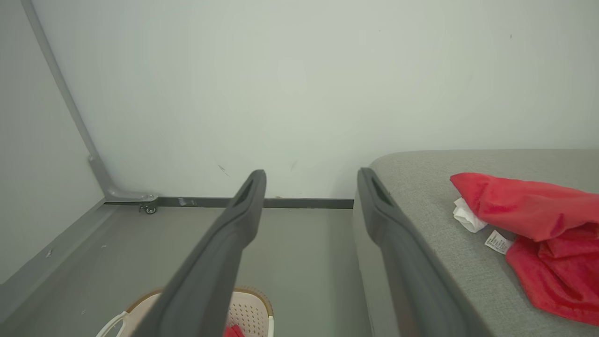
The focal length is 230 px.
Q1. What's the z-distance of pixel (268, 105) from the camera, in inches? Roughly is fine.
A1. About 30 in.

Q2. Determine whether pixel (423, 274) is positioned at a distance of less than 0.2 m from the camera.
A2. Yes.

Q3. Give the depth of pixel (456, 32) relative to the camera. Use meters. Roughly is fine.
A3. Roughly 0.58 m from the viewpoint.

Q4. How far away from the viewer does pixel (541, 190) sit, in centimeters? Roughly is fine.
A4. Approximately 29 cm.

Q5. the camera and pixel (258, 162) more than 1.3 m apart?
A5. No.

